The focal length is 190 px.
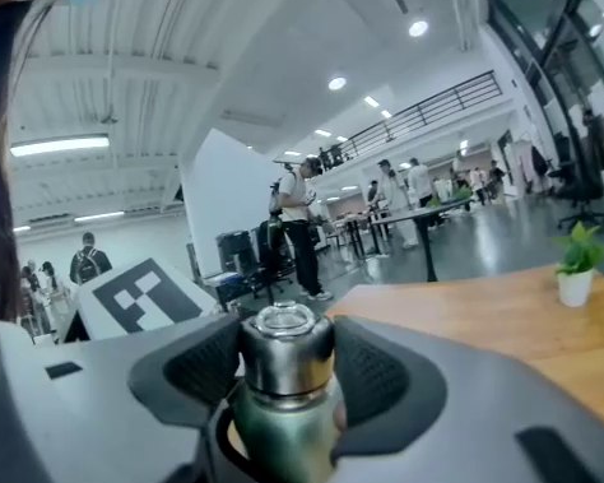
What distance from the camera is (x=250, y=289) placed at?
154.3 centimetres

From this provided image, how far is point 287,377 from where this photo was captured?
0.265 ft

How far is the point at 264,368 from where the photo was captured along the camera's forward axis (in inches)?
3.17

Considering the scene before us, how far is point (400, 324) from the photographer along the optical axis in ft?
1.851

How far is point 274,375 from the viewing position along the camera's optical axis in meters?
0.080

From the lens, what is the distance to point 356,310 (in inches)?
29.48

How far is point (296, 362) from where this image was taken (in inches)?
3.16

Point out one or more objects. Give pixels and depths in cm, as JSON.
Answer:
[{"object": "lid", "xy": [287, 356], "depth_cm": 7.9}]

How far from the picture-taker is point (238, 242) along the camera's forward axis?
2.803 meters

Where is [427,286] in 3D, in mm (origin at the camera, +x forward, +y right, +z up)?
(739, 526, -195)
